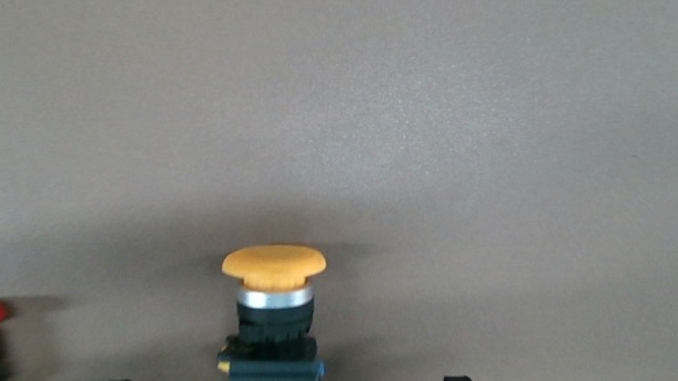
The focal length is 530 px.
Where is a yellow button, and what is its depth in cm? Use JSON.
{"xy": [275, 357], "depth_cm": 19.9}
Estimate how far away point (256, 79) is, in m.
0.217
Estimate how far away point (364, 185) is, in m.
0.219
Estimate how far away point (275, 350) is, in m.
0.199
